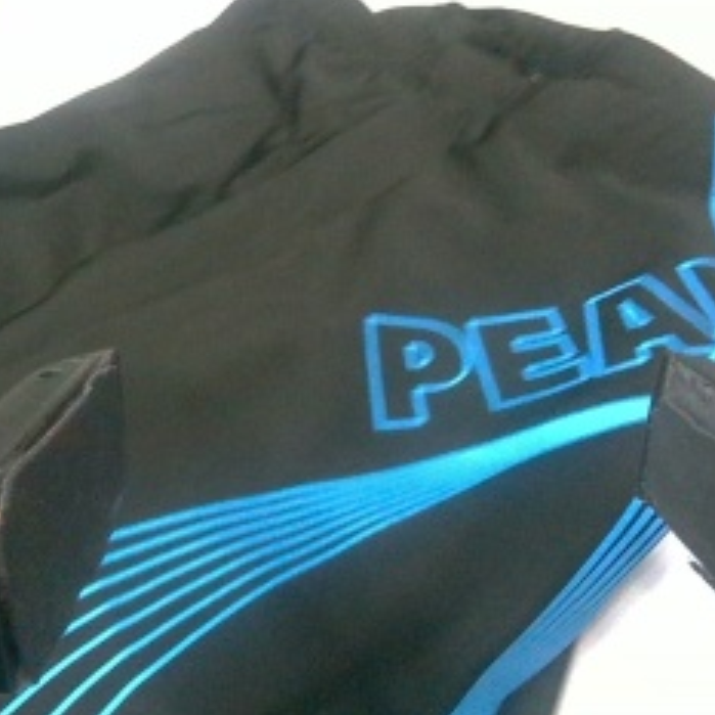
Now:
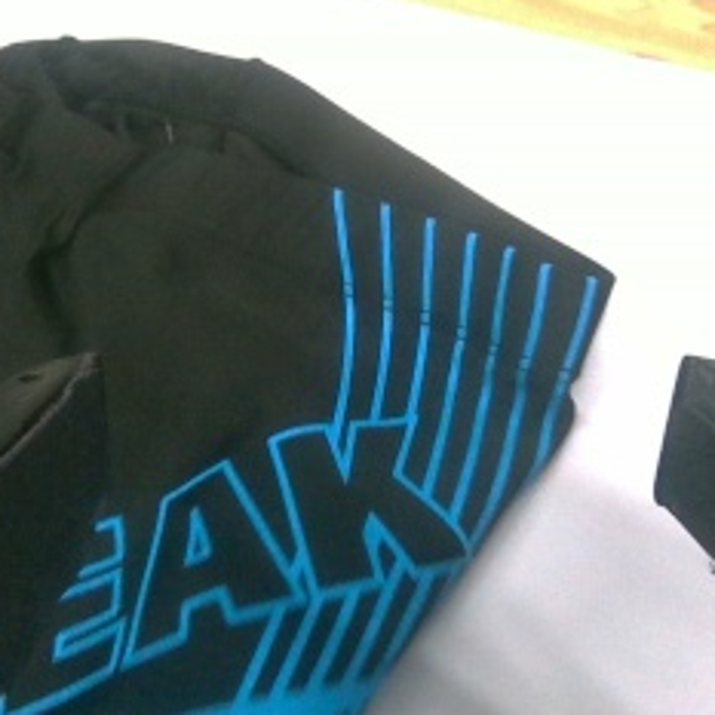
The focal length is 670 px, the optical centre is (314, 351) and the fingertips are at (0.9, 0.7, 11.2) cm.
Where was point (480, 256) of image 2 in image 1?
out of view
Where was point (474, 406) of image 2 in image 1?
out of view
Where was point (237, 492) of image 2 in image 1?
[656, 294]
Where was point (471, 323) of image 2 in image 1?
out of view
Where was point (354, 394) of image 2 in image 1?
out of view
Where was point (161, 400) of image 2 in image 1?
[571, 242]
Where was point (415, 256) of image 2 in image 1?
out of view
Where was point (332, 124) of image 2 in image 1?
[689, 80]
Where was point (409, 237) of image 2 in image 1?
out of view
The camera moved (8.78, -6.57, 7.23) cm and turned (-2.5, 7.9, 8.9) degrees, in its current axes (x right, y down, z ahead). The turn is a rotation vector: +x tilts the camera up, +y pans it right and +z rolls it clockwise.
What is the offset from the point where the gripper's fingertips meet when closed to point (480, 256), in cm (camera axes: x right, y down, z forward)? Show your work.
Same point in image 1: out of view, so can't triangulate
Estimated depth ~ 17.4 cm
Right of the camera = (x - centre x) * depth / focal length = (480 - 314) * 17.4 / 670 = 4.3 cm
Down from the camera = (y - centre y) * depth / focal length = (256 - 351) * 17.4 / 670 = -2.5 cm
Offset = (right, down, depth) - fingertips = (4.3, -2.5, 17.4) - (0.9, 0.7, 11.2) = (3.4, -3.2, 6.2) cm
Between the fingers? no
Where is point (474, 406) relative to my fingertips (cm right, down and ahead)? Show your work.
Same point in image 1: out of view, so can't triangulate
Estimated depth ~ 15.4 cm
Right of the camera = (x - centre x) * depth / focal length = (474 - 314) * 15.4 / 670 = 3.7 cm
Down from the camera = (y - centre y) * depth / focal length = (406 - 351) * 15.4 / 670 = 1.3 cm
Offset = (right, down, depth) - fingertips = (3.7, 1.3, 15.4) - (0.9, 0.7, 11.2) = (2.8, 0.6, 4.2) cm
Between the fingers? no
